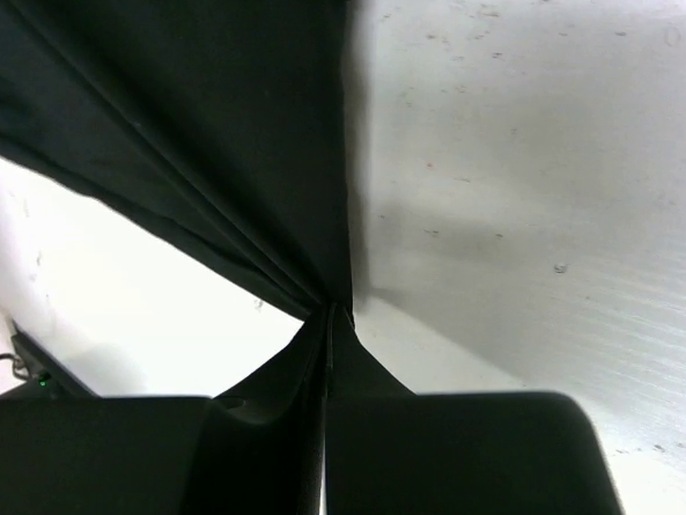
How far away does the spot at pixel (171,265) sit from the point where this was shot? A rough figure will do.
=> The estimated depth of the spot at pixel (171,265) from the camera is 24 cm.
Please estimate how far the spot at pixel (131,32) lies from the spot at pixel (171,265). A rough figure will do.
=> The segment joining the spot at pixel (131,32) and the spot at pixel (171,265) has a length of 12 cm.
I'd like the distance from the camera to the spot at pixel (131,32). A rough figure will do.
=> From the lens, the spot at pixel (131,32) is about 16 cm away.
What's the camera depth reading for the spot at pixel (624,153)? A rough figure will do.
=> The camera depth at the spot at pixel (624,153) is 10 cm.
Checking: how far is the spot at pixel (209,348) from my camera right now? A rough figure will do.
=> The distance between the camera and the spot at pixel (209,348) comes out to 25 cm.
